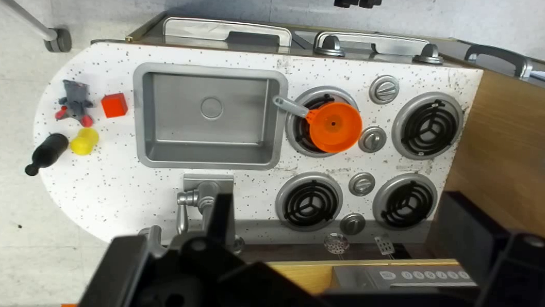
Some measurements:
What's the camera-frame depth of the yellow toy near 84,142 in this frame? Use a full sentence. Relative to the camera, the yellow toy near 84,142 sits at a depth of 60.8 centimetres.
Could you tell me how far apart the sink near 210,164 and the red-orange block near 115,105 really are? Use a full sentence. In the real scene, the sink near 210,164 and the red-orange block near 115,105 are separated by 18.6 centimetres, point to point.
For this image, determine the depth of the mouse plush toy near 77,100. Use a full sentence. The picture puts the mouse plush toy near 77,100 at a depth of 57.8 centimetres.
